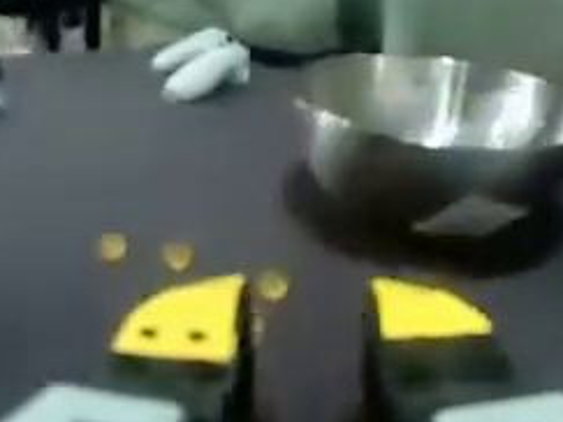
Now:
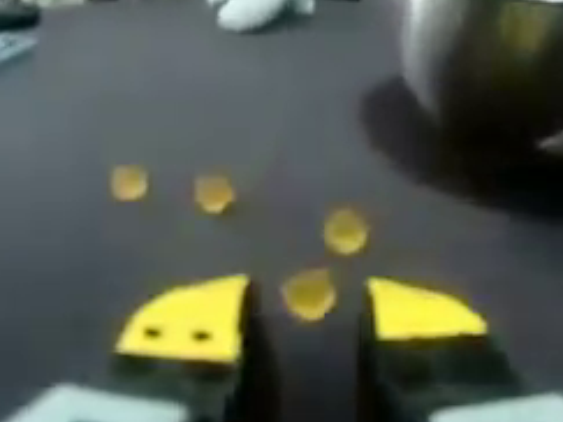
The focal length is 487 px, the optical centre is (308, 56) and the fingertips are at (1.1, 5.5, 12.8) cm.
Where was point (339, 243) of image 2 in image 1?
[267, 291]
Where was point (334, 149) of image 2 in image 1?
[262, 217]
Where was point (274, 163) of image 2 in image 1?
[215, 228]
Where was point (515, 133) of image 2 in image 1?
[394, 221]
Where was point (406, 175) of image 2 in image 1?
[319, 238]
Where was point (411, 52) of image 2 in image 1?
[318, 158]
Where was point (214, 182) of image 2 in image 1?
[178, 246]
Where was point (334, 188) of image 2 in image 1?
[263, 250]
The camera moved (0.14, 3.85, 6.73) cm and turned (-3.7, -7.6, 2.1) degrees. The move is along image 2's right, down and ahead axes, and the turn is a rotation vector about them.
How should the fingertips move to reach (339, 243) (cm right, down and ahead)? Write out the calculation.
In image 1: (267, 291)
Lens distortion: too large to triangulate
Estimated depth ≈ 16.4 cm
Right of the camera ≈ 1.1 cm
Down from the camera ≈ 6.7 cm
Offset = (right, down, depth) − fingertips = (1.1, 6.7, 16.4) − (1.1, 5.5, 12.8) = (0.0, 1.2, 3.6) cm
Would the fingertips close on that exact spot? no
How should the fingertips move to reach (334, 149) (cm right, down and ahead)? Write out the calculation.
In image 1: (262, 217)
Lens distortion: too large to triangulate
Estimated depth ≈ 23.6 cm
Right of the camera = (x − centre x) × depth / focal length = (334 − 308) × 23.6 / 487 = 1.3 cm
Down from the camera = (y − centre y) × depth / focal length = (149 − 56) × 23.6 / 487 = 4.5 cm
Offset = (right, down, depth) − fingertips = (1.3, 4.5, 23.6) − (1.1, 5.5, 12.8) = (0.2, -1.0, 10.8) cm
Would the fingertips close on that exact spot? no
